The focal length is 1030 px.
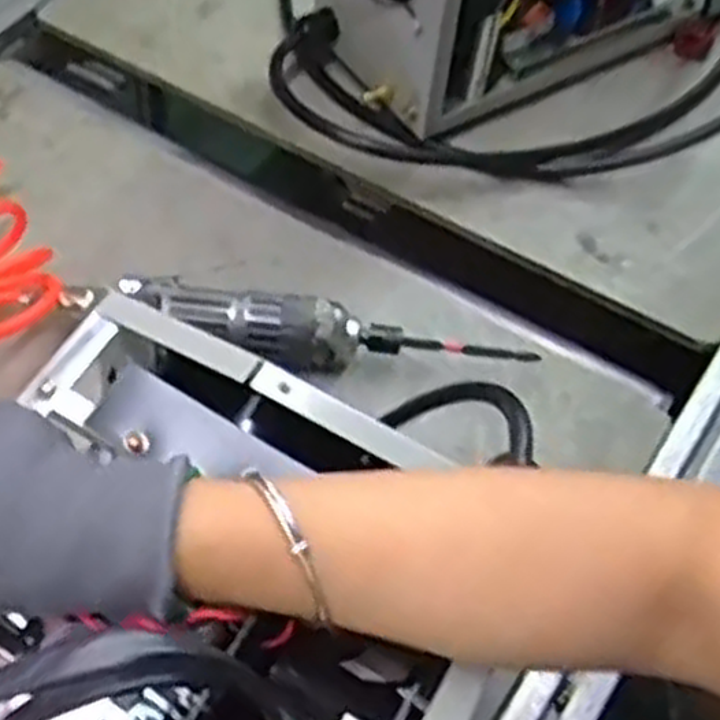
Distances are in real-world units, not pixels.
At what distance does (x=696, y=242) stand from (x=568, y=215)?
8.6cm

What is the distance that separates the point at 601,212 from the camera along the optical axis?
2.439 ft

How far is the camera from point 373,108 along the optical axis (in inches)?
30.97

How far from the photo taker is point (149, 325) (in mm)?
452

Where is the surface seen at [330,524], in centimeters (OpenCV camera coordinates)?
(-1.1, 6.1, 38.0)

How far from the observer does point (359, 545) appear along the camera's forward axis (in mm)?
376

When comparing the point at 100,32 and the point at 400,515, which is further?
the point at 100,32

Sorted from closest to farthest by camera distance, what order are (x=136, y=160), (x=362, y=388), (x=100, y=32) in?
(x=362, y=388)
(x=136, y=160)
(x=100, y=32)

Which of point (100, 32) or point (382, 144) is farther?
point (100, 32)

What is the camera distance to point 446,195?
2.418 ft

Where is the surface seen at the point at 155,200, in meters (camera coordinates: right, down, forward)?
(-0.142, -0.111, 0.710)

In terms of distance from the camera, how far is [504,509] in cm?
37.2

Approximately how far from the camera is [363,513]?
1.246 feet

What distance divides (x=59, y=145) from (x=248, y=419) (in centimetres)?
37.9

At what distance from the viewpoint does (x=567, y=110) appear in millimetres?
812

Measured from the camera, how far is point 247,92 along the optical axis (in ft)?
2.615

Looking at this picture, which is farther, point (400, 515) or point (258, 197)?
point (258, 197)

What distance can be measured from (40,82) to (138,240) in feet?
0.685

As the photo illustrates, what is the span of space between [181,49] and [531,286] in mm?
338

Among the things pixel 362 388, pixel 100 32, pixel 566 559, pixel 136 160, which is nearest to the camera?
pixel 566 559

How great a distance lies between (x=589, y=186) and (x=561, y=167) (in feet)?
0.077

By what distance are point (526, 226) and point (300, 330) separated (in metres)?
0.198

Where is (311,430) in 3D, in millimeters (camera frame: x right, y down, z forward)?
(-21, 30, 440)
